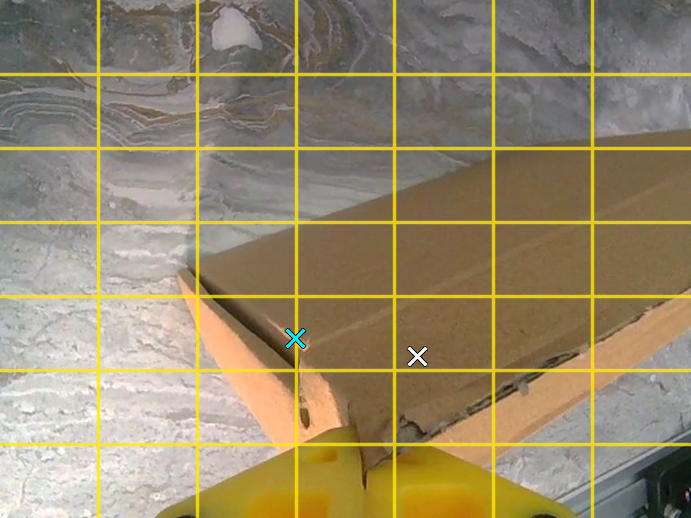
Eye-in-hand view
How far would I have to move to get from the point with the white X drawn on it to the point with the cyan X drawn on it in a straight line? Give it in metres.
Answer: 0.028 meters
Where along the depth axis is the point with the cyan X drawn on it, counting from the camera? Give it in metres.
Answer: 0.104 meters
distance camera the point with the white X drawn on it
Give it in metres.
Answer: 0.087 meters
